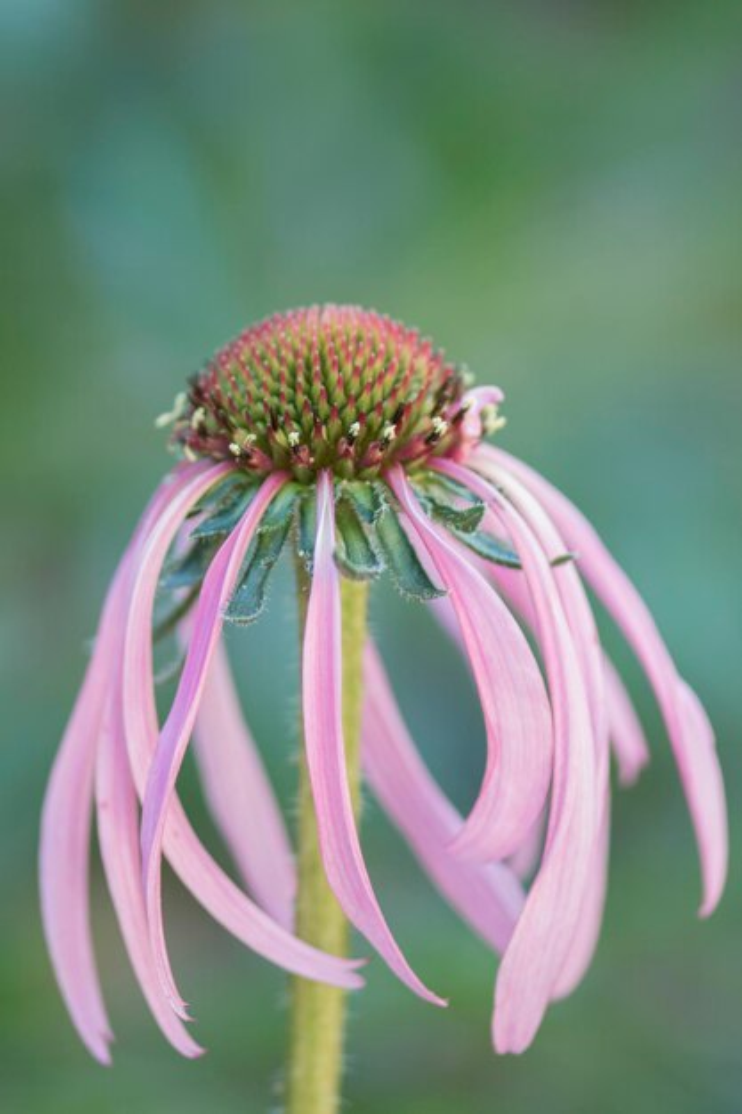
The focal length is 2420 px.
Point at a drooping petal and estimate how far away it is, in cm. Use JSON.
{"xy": [77, 810], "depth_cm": 23.3}
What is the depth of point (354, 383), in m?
0.241
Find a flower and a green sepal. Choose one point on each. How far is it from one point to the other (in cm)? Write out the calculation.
Flower: at (442, 541), depth ~ 21.8 cm
Green sepal: at (257, 575), depth ~ 21.8 cm
Difference across the image ~ 1.7 cm
Depth difference = 21.8 - 21.8 = 0.0 cm
Straight-line distance = sqrt(difference across the image**2 + depth difference**2) = sqrt(1.7**2 + 0.0**2) = 1.7 cm
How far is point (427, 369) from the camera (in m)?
0.250
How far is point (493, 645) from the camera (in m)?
0.213
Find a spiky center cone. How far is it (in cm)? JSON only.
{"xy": [324, 395], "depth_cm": 24.0}
